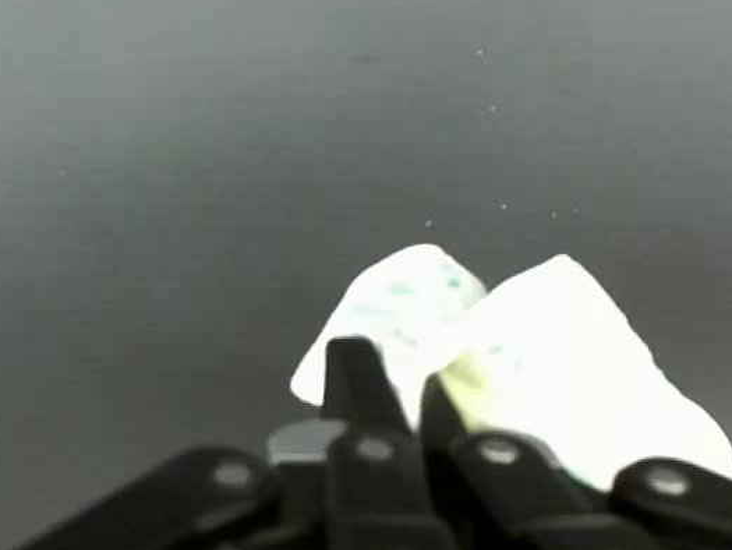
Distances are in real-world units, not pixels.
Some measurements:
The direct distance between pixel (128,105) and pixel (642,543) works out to 10in.
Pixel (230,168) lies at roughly 13in from the camera.
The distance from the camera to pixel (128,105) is 13in.
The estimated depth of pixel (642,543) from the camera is 4in.
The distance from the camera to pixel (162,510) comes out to 4in.
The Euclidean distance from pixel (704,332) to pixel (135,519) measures 11in.
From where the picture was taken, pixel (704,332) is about 14in away.
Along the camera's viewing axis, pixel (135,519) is 4in out.
